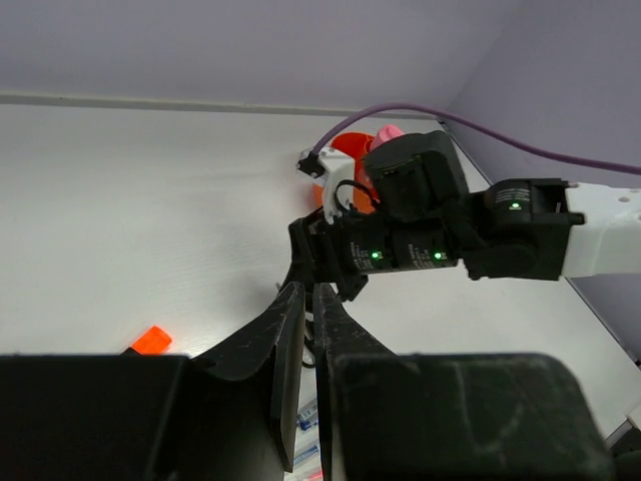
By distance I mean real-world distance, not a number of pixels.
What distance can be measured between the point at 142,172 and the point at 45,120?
0.466 ft

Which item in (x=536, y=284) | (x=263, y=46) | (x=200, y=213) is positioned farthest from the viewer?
(x=536, y=284)

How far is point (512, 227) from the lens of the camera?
295 mm

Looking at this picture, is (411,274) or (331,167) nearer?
(331,167)

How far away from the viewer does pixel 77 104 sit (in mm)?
563

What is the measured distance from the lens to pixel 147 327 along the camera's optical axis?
1.332 ft

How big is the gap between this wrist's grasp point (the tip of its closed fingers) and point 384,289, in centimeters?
42.9

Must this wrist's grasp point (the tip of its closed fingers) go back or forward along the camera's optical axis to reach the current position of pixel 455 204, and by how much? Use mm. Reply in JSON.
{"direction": "forward", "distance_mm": 157}

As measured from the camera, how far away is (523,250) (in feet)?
0.962

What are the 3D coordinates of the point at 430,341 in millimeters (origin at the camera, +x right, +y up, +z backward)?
(148, -131, -540)

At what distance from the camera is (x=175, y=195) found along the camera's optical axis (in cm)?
52.2

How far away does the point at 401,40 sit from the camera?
760mm

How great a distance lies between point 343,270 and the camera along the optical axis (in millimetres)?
374

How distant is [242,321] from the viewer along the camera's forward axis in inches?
17.77

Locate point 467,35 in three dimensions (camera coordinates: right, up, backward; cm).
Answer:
(30.5, 44.5, -82.1)

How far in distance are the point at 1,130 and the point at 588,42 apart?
959 millimetres

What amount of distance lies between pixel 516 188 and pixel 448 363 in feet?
1.071

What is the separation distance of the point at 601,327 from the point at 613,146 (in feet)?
1.096

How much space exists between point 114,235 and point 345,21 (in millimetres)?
517

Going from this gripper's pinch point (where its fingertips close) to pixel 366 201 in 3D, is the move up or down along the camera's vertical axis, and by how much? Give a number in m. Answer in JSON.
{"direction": "up", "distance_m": 0.075}

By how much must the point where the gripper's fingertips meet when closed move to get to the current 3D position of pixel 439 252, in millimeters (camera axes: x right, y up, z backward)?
(104, 11, -182)

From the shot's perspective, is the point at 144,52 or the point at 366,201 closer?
the point at 366,201

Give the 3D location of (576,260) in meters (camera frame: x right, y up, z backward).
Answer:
(0.194, -0.011, -0.297)

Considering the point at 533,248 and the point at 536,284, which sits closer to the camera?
the point at 533,248

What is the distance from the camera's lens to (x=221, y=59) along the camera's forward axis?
2.080 ft

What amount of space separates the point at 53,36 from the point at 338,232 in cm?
47.0

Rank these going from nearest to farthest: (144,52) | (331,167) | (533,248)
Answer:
1. (533,248)
2. (331,167)
3. (144,52)
